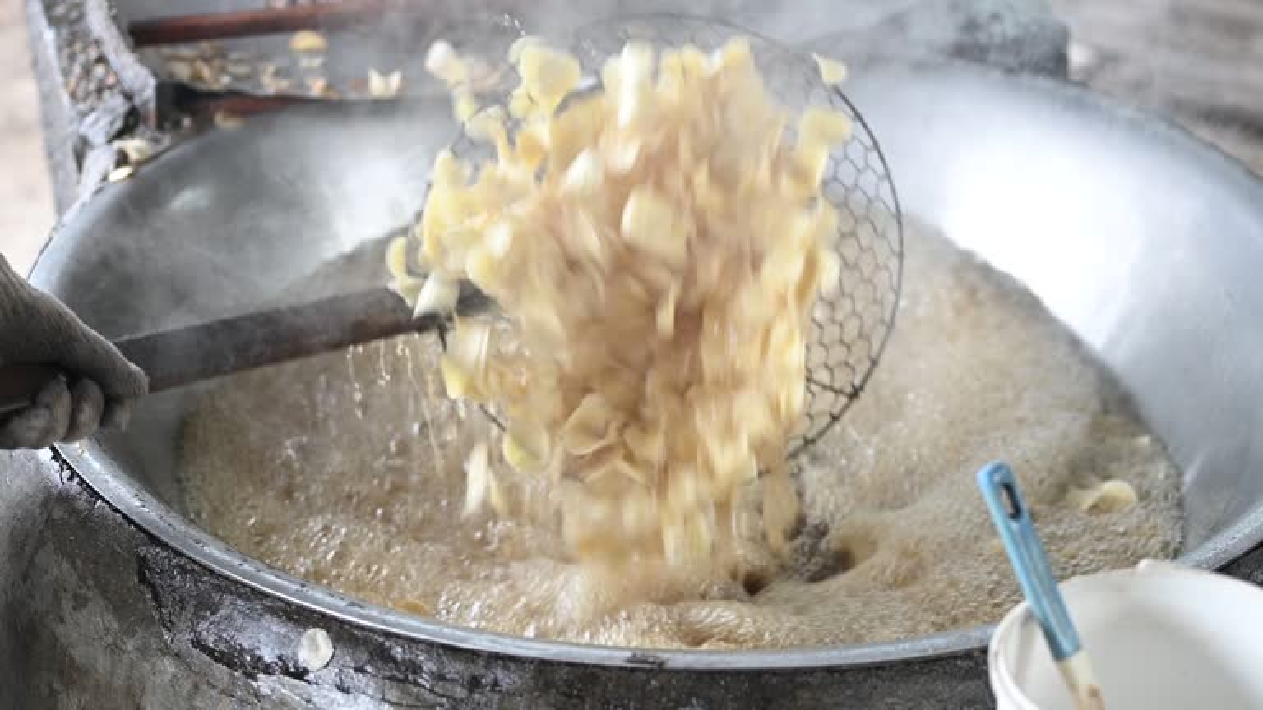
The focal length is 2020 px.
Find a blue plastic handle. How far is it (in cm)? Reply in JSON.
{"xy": [1028, 557], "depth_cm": 115.6}
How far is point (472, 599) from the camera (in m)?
1.69
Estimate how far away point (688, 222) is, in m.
1.63
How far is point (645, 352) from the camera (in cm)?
169.9
